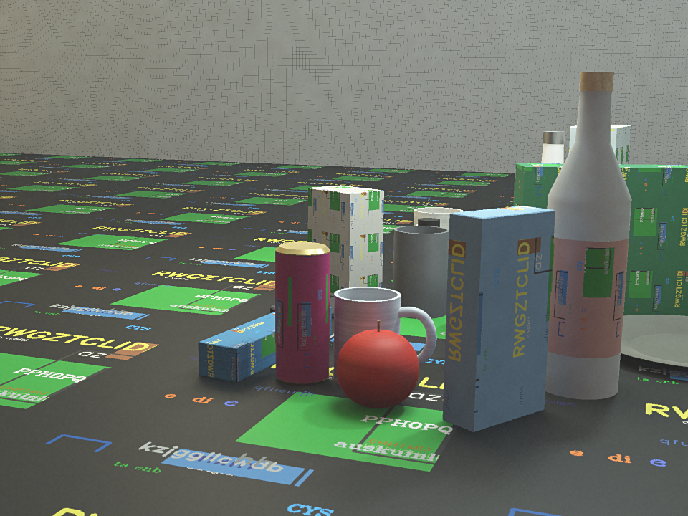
Operator: Which one is deeper in the image, the box at x=349, y=233 or the bottle at x=588, y=254?
A. the bottle
B. the box
Robot: B
Operator: How far away from the viewer does the mug at x=421, y=268 sit?
A. 43.6 inches
B. 29.4 inches
C. 19.9 inches
Robot: A
Operator: Which is at less depth: the spot at x=631, y=274 or the spot at x=29, y=283?
A. the spot at x=631, y=274
B. the spot at x=29, y=283
Robot: A
